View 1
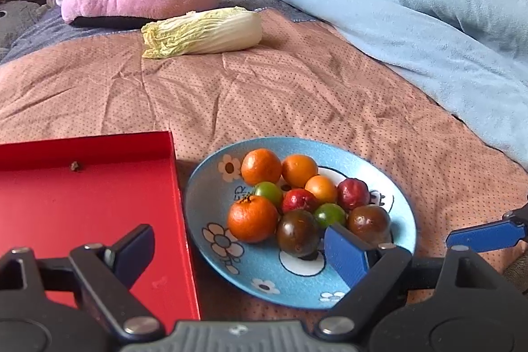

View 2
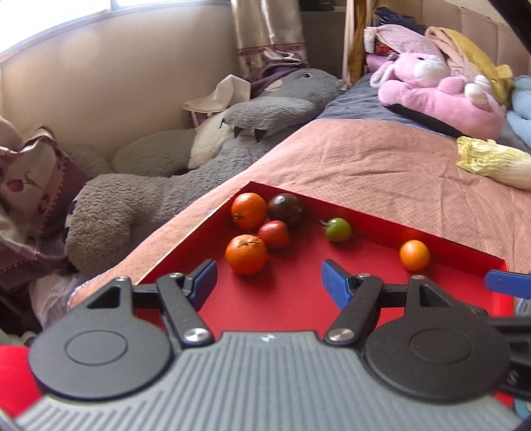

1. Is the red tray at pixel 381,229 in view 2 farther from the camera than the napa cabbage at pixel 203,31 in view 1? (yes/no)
no
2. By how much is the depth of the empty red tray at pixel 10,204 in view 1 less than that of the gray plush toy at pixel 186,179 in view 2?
485mm
